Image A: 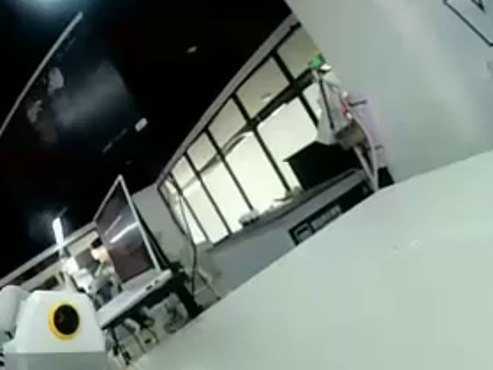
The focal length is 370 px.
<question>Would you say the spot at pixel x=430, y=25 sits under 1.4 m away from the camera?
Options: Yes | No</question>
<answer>No</answer>
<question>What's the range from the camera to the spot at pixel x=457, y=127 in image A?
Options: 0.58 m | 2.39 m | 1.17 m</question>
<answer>2.39 m</answer>
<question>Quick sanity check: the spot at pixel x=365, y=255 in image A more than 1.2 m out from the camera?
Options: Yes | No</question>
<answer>No</answer>
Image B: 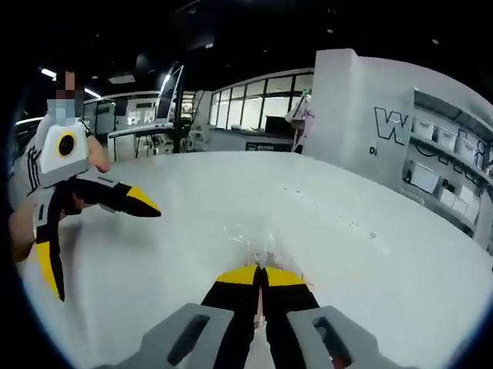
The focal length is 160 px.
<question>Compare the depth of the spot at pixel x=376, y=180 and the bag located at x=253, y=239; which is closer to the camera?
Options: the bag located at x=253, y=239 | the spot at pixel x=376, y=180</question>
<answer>the bag located at x=253, y=239</answer>
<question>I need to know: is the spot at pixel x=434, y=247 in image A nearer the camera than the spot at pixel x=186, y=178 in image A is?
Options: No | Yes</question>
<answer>Yes</answer>
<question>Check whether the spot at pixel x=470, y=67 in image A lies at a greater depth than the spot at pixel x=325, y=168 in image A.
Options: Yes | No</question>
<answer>No</answer>
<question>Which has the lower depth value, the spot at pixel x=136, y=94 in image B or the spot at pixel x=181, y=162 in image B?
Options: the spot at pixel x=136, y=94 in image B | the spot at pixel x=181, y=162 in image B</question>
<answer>the spot at pixel x=181, y=162 in image B</answer>
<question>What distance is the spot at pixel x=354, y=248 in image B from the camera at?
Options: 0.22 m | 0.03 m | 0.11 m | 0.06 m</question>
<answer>0.22 m</answer>
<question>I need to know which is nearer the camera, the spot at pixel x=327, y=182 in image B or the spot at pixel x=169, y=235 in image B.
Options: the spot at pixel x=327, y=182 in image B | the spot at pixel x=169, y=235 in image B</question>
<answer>the spot at pixel x=169, y=235 in image B</answer>
